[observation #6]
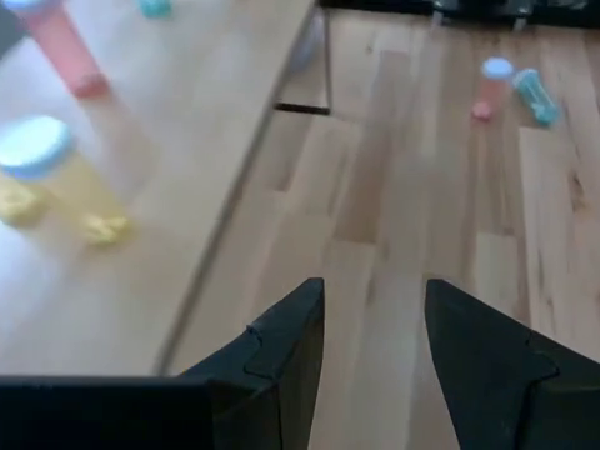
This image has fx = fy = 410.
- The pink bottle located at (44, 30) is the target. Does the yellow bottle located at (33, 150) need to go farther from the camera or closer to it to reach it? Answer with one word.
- Farther
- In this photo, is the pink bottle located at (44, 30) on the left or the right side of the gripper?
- Left
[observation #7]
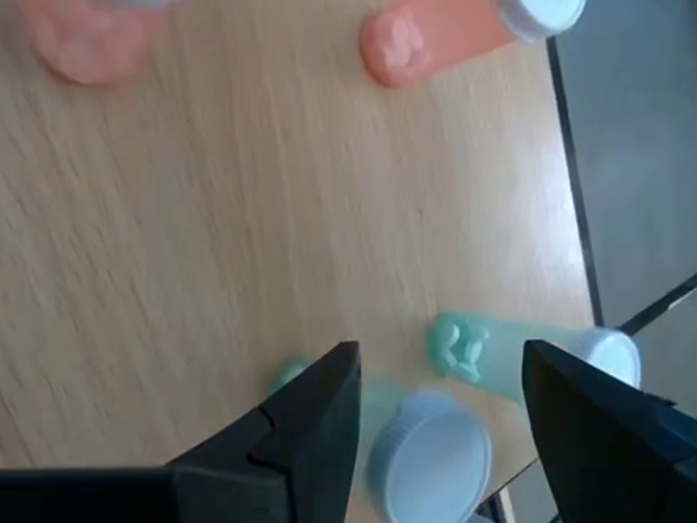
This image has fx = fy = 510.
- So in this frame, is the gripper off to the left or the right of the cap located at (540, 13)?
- Left
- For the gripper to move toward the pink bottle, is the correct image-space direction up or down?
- Up
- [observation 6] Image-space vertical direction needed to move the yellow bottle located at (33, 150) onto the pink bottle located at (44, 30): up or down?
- Up
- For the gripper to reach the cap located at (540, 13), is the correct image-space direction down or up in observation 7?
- Up
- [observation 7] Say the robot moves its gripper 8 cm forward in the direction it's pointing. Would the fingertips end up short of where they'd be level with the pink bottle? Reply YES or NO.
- NO
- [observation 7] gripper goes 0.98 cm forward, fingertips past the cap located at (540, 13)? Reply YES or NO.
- NO
